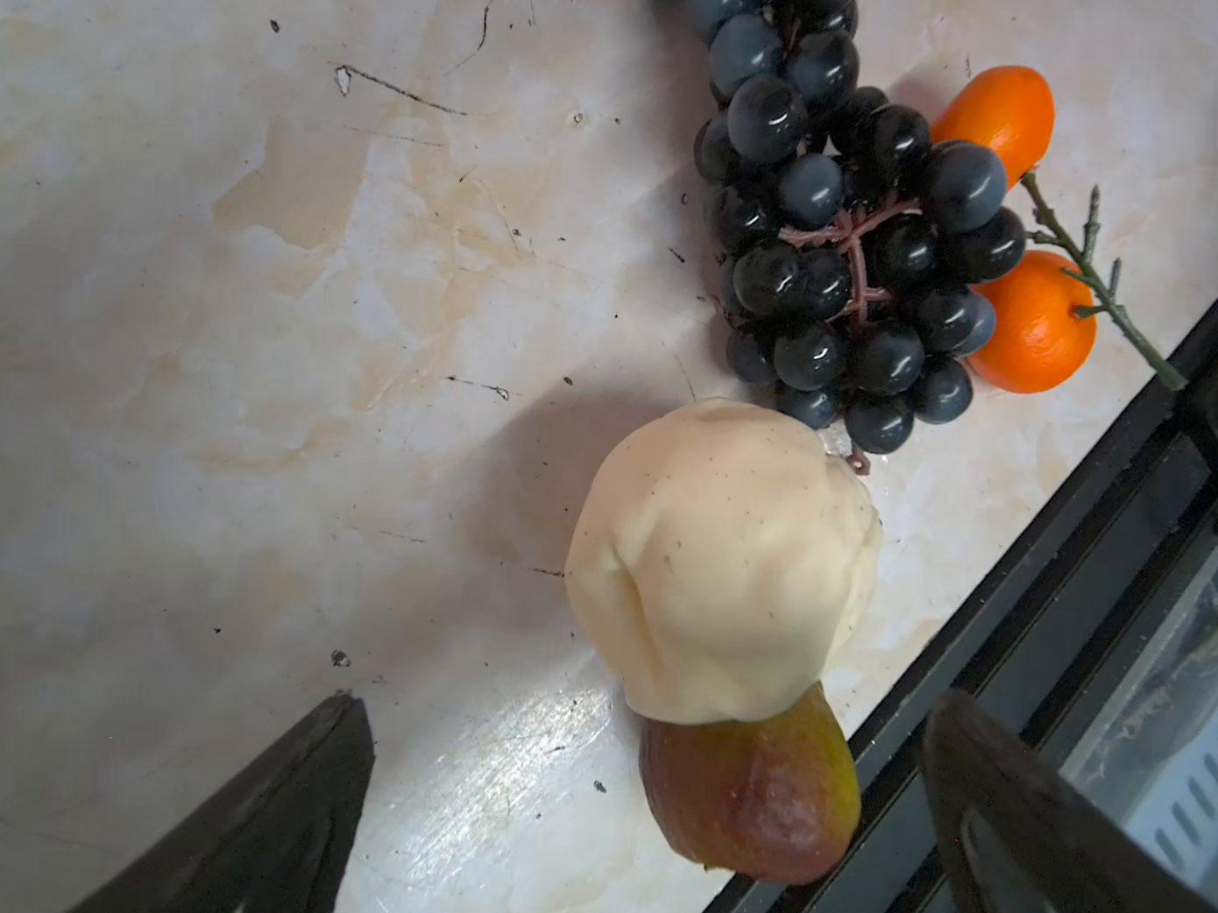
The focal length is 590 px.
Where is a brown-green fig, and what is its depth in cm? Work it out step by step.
Location: (750, 788)
Edge pixels: (655, 817), (856, 773)
Span in the image = √((856 − 655)² + (817 − 773)²) = 206 px
Actual span ≈ 4.8 cm
Depth = focal length × actual span ÷ span in the image = 590 × 4.8 ÷ 206 = 13.7 cm
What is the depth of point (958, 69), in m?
0.218
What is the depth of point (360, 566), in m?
0.153
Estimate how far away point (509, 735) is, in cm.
15.9
